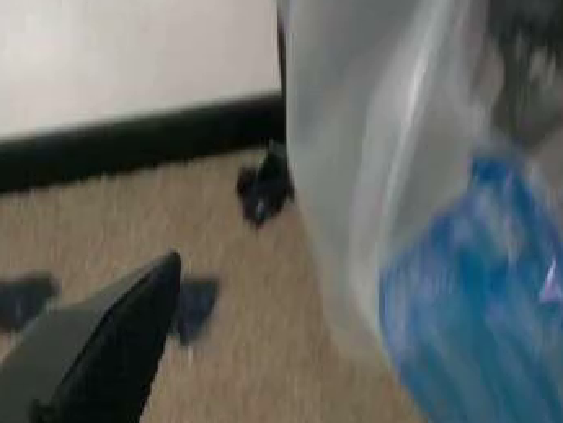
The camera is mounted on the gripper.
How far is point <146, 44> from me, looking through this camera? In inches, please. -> Estimated at 20.2 inches.
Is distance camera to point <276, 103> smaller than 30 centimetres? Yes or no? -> no
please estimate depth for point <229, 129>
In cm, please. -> Its depth is about 57.6 centimetres.
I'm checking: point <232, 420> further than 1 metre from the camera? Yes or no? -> no
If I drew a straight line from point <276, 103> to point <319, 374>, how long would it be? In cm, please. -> ~22.6 centimetres
